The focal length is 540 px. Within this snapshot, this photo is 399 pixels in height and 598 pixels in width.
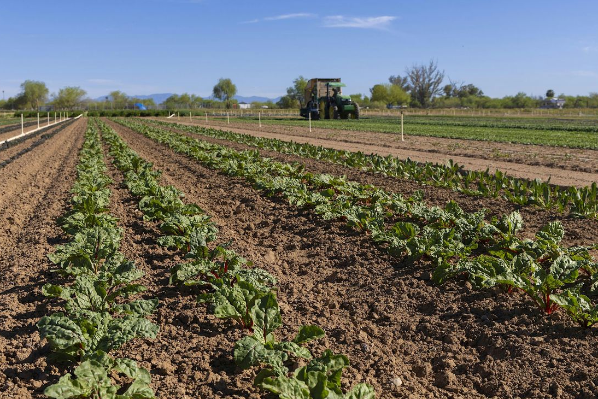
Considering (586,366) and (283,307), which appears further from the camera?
(283,307)

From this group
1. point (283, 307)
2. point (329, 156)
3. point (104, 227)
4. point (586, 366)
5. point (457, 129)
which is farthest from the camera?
point (457, 129)

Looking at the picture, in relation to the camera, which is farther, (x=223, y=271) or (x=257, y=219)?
(x=257, y=219)

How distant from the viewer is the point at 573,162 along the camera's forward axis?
50.1 feet

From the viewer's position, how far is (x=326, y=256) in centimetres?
666

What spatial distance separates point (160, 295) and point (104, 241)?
120cm

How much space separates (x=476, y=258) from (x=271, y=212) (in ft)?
14.0

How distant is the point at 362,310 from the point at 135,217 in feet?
16.0

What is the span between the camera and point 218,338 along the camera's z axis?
14.2ft

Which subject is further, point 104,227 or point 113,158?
point 113,158

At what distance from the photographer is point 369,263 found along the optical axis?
20.2 feet

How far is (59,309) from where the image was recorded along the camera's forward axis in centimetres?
481

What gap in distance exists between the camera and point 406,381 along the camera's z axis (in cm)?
383

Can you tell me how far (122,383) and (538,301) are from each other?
11.2ft

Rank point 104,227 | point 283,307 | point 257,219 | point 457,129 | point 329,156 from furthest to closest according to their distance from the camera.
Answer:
point 457,129
point 329,156
point 257,219
point 104,227
point 283,307

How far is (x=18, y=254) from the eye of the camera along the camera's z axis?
6.50m

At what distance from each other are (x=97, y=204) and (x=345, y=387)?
5.76 metres

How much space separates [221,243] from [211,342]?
271 centimetres

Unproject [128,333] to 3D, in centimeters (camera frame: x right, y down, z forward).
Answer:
(-120, 95, 378)

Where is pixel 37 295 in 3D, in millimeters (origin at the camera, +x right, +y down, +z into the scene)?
(-2501, 918, 5138)

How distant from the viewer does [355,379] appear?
3.81 metres

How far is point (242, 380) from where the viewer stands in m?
3.73

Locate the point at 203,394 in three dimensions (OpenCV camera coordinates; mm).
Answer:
(-637, 1298, 3560)
